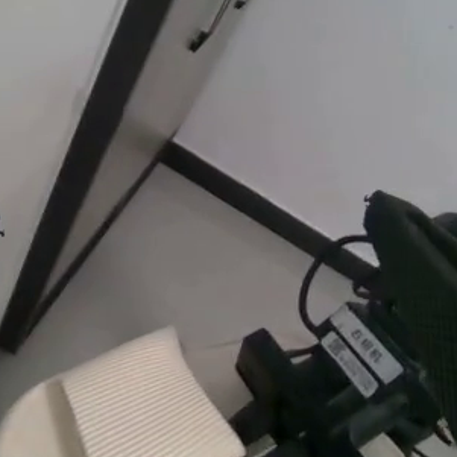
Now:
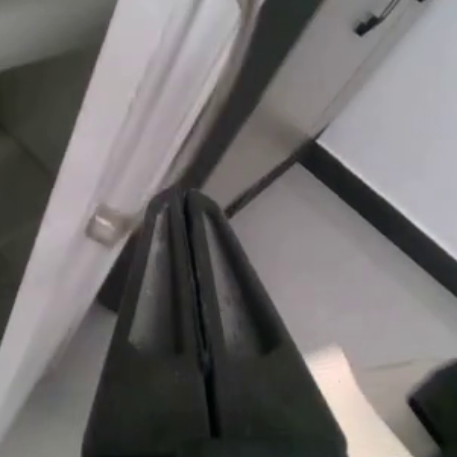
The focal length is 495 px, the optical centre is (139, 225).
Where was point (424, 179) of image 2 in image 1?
[269, 160]
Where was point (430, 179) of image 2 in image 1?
[274, 159]
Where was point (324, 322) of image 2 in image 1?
[208, 308]
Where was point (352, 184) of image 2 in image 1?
[210, 173]
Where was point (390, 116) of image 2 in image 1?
[231, 107]
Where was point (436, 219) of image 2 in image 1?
[285, 193]
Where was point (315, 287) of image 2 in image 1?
[194, 277]
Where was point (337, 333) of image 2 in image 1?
[222, 314]
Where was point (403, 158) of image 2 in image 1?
[248, 144]
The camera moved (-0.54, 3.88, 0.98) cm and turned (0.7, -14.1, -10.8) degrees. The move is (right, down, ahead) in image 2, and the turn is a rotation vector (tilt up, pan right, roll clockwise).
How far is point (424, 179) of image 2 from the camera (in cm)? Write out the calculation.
Match in image 1: (269, 160)
Lens distortion: too large to triangulate
Depth ≈ 93.7 cm
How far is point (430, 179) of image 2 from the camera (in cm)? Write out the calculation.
Match in image 1: (274, 159)
Lens distortion: too large to triangulate
Depth ≈ 92.9 cm
